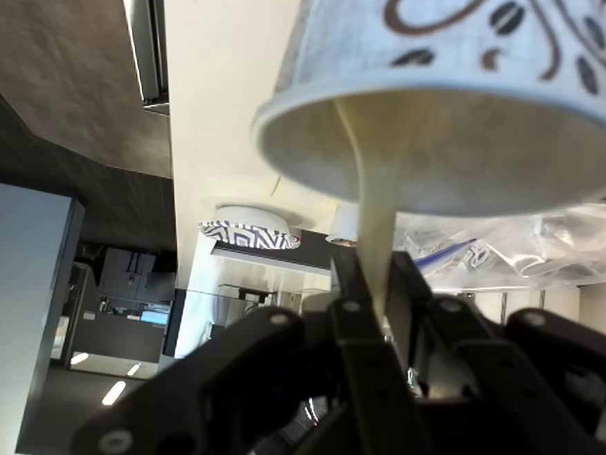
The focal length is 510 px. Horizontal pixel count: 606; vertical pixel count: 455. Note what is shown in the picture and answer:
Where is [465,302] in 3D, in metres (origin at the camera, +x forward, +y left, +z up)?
(0.133, -0.042, -0.019)

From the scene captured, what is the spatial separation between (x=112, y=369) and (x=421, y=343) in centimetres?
729.8

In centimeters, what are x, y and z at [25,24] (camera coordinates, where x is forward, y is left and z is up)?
(210.8, 118.3, 86.4)

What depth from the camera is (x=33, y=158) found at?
429.4 centimetres

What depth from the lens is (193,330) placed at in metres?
3.590

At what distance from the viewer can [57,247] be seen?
484.3cm

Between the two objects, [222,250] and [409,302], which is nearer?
[409,302]

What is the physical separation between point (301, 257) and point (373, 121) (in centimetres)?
120.5

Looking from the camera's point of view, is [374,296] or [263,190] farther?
[263,190]

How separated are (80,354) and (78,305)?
0.692 m

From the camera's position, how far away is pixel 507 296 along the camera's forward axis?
649mm

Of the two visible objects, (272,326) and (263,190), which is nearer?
(272,326)

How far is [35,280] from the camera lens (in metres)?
4.698

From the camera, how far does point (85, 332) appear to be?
6.866 metres

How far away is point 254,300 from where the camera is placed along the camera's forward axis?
2.576 metres

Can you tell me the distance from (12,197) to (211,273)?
11.443 feet

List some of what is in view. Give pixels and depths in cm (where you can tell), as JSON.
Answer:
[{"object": "pale spoon", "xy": [377, 202], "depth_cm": 16.7}, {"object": "coffee cup", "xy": [476, 112]}]

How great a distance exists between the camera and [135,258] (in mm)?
7378
